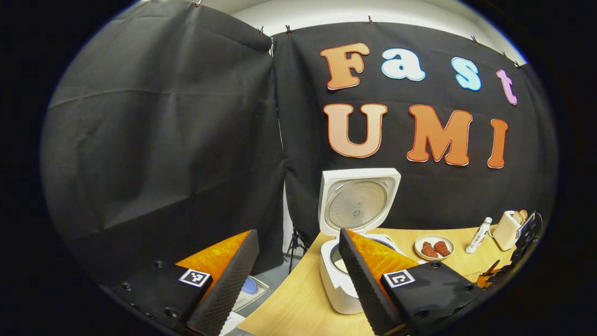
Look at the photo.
### How far is the open rice cooker @ (334, 275) away from the point at (207, 277) (inches)? Number only.
15.9

### Estimate, in the real 3D scene, the distance from the point at (188, 113) to the point at (395, 63). Report lengths in inches. Number only.
38.2

### Which one is less deep in the scene, the point at (381, 122) or the open rice cooker @ (334, 275)?
open rice cooker @ (334, 275)

### Checking: how far is the point at (243, 34) from my camera right now (inches)? Number only.
26.4

### Okay, the point at (188, 113) versus the point at (348, 152): which one's closer to the camera?
point at (188, 113)

### How far does the camera sit from the point at (358, 122) (inches)? Number only.
31.5

### Depth estimate for the point at (207, 277), please. Report lengths in inches. Number only.
2.5

### How far is it from the point at (243, 34) over to the point at (358, 122) (inches)? Number only.
34.3

